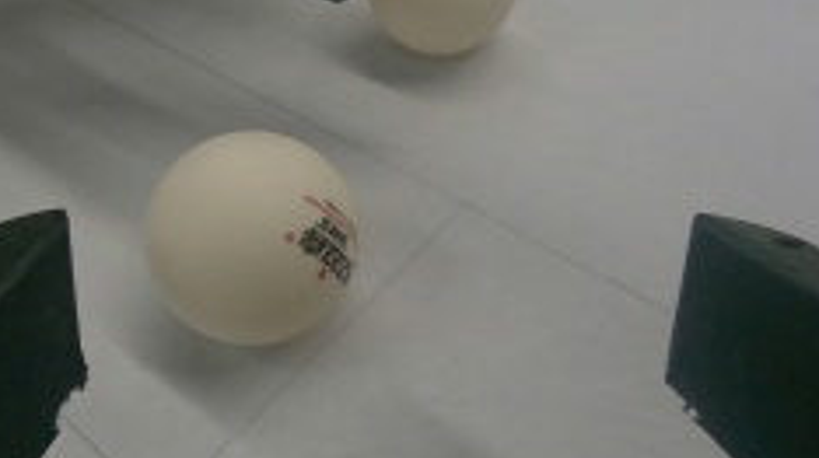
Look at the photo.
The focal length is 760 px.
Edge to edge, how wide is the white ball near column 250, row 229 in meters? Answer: It measures about 0.037 metres.
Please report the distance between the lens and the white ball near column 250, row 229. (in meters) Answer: 0.127 metres from the camera.
